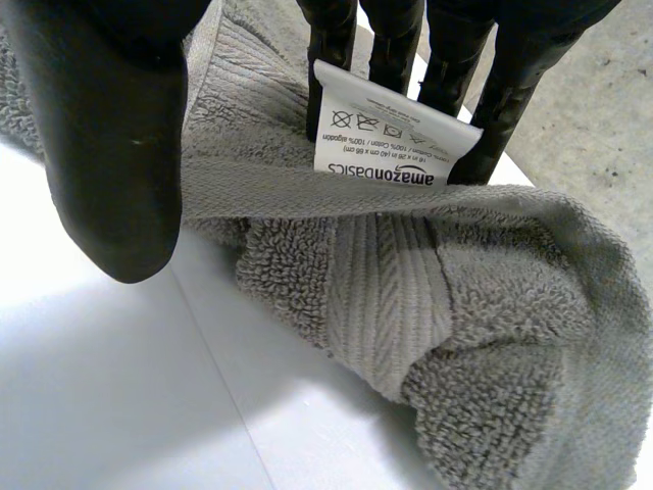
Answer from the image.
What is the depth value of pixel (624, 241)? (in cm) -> 50 cm
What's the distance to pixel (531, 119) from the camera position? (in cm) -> 55 cm
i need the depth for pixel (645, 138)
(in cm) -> 47 cm
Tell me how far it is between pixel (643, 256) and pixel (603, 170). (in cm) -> 11 cm
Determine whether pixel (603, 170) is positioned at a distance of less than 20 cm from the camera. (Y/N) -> N
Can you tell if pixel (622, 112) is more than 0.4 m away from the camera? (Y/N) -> Y
